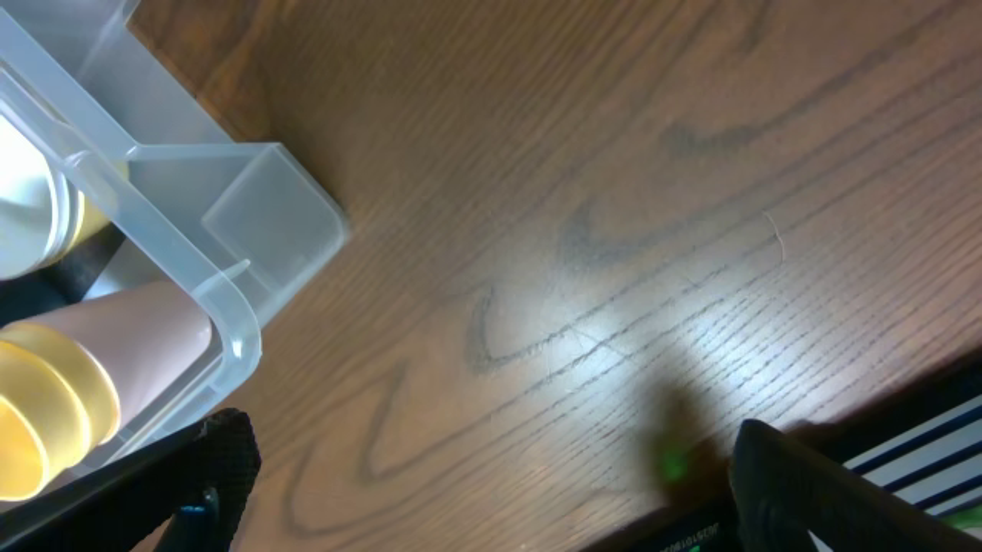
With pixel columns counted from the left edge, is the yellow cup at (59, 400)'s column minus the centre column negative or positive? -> Negative.
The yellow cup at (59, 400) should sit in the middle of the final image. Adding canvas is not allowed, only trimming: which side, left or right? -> Right.
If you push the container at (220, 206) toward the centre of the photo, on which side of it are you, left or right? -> Left.
